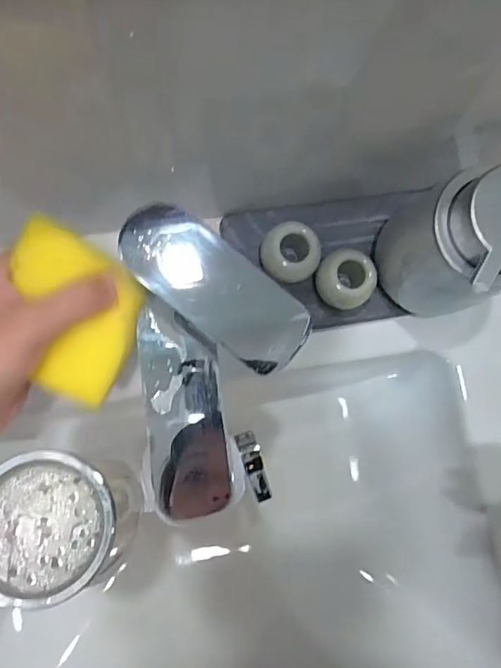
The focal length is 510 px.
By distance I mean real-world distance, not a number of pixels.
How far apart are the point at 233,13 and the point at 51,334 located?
0.267m

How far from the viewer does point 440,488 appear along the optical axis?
42.9cm

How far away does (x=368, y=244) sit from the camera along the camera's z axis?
40.1 centimetres

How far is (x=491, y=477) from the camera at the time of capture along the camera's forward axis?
1.359 feet

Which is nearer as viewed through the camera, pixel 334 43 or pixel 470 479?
pixel 334 43

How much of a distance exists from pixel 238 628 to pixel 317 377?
23.2 centimetres

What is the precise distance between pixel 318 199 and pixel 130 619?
38.6 cm

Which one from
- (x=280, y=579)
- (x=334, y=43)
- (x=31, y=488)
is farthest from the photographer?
(x=280, y=579)

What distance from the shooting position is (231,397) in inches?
19.43

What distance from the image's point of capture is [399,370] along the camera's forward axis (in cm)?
45.4

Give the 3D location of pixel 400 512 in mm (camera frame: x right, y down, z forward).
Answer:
(131, 156, 442)

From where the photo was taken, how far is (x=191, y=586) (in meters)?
0.457

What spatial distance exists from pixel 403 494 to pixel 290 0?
40.0 centimetres

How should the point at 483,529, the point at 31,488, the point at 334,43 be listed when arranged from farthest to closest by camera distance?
1. the point at 483,529
2. the point at 334,43
3. the point at 31,488

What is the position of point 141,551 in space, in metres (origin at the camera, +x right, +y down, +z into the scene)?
(-0.100, 0.199, 0.464)

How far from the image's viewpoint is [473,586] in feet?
1.338

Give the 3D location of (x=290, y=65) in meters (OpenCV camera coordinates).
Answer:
(0.030, -0.199, 0.376)

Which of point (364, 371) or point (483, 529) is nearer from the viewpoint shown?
point (483, 529)

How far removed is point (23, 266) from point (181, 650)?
0.357m

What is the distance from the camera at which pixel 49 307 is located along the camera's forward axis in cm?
24.3

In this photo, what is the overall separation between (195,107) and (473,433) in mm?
340

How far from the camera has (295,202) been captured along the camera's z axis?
399mm

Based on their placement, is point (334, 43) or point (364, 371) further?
point (364, 371)
